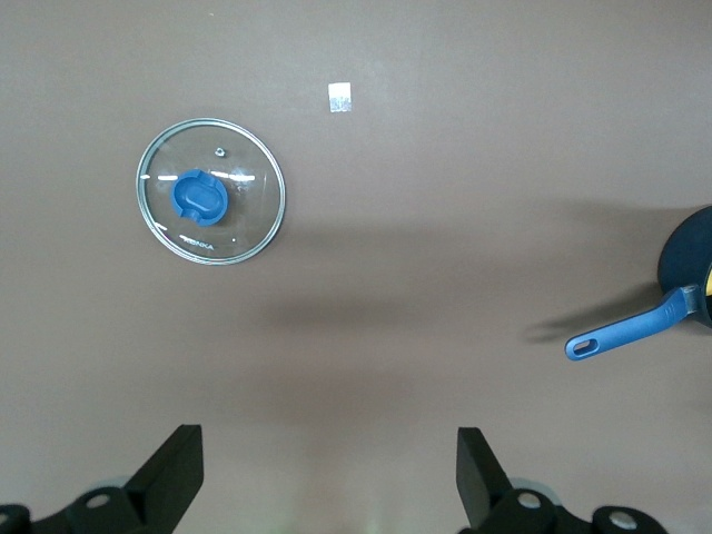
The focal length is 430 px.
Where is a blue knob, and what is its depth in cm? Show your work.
Location: (198, 195)
Endpoints: (173, 185), (225, 210)
Size in pixels = sqrt((225 - 173)**2 + (210 - 185)**2) = 58 px
Real size ~ 5.9 cm
Distance from the camera = focal length * real size / size in pixels = 430 * 5.9 / 58 = 43.7 cm
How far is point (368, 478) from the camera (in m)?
0.633
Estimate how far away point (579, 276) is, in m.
0.563
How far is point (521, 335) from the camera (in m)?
0.582
